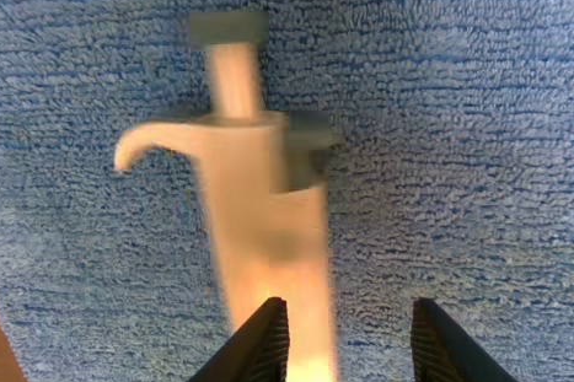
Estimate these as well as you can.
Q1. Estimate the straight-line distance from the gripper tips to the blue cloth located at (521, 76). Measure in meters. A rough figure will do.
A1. 0.08

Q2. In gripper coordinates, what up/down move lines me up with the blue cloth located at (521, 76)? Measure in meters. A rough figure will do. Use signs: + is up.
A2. 0.05

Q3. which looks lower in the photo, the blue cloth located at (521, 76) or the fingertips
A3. the fingertips

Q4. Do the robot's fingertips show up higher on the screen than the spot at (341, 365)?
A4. yes

